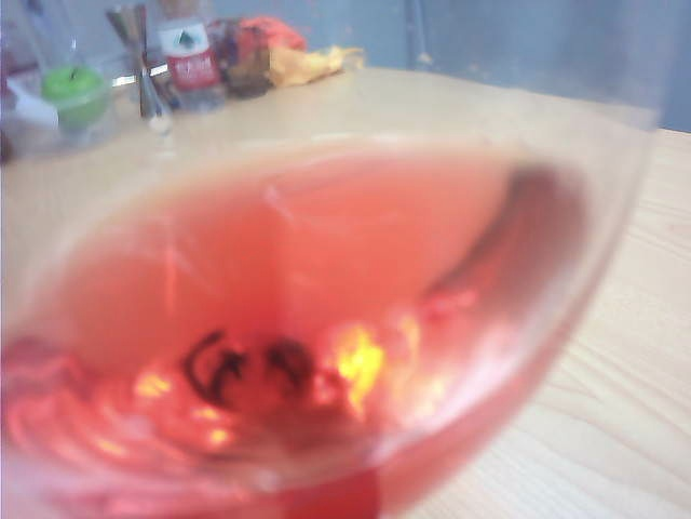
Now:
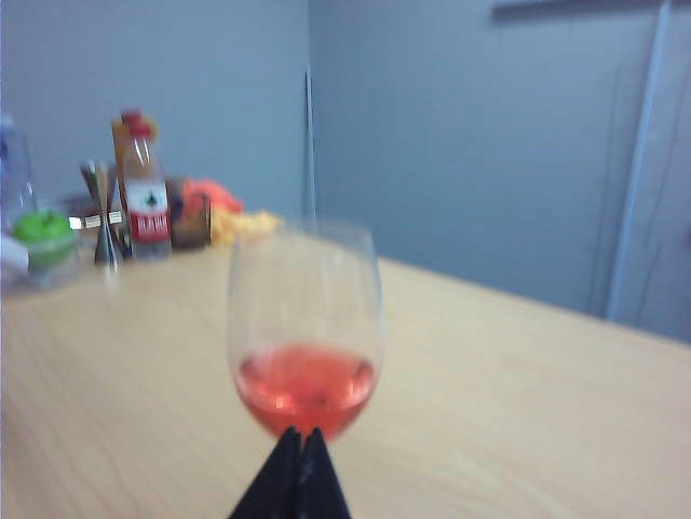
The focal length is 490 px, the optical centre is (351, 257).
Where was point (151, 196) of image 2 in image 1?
[185, 33]
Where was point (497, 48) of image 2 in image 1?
out of view
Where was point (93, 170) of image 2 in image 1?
[118, 9]
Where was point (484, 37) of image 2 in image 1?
out of view
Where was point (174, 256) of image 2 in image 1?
[230, 104]
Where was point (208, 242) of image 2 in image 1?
[270, 86]
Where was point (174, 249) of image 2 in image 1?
[230, 96]
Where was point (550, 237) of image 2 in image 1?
out of view
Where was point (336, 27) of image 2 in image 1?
out of view
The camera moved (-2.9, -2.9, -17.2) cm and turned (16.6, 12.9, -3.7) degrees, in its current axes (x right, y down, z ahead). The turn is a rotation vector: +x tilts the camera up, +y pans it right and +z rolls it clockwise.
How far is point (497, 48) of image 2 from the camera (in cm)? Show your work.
In image 1: out of view, so can't triangulate
Depth by eye ≈ 186.1 cm
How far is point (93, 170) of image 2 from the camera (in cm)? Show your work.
In image 1: (118, 9)
Lens distortion: small
Without the rotation = (118, 9) rotated by (-16.6, -12.9, 3.7) degrees = (13, 130)
Parallax in x = 13 - 93 = -80 px
Pixels from centre = 13 - 351 = -338 px
Depth = (focal length * move right - pixels from centre * move ahead) / parallax = (490 * (-2.9) - (-338) * (-17.2)) / (-80) = (-1421 - 5813.6) / (-80) = -7234.6 / (-80) = 90.4 cm
